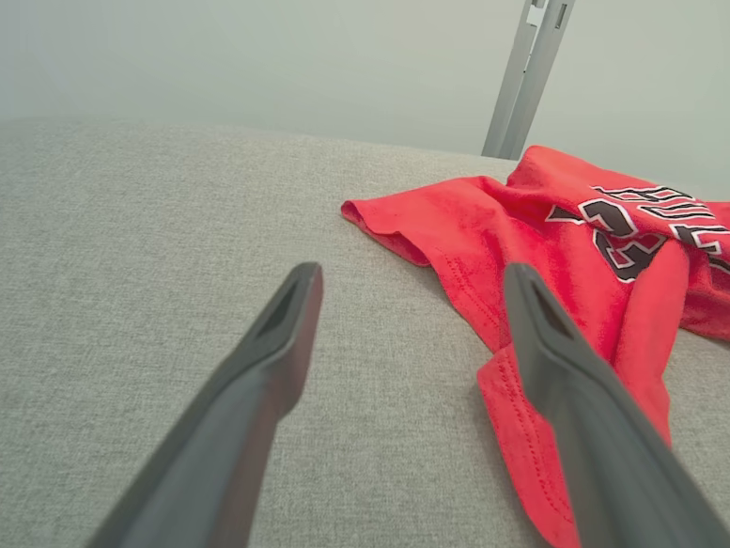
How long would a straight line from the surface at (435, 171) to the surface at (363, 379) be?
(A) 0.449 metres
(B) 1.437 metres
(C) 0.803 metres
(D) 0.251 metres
D

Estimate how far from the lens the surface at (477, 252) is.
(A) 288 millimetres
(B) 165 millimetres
A

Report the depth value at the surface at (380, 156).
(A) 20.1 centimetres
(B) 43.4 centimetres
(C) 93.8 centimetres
B

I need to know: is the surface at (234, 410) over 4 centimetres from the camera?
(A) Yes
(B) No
A

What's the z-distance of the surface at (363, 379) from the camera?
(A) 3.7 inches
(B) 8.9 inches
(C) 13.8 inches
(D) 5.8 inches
B

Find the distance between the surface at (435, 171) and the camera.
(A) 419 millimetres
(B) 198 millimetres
A

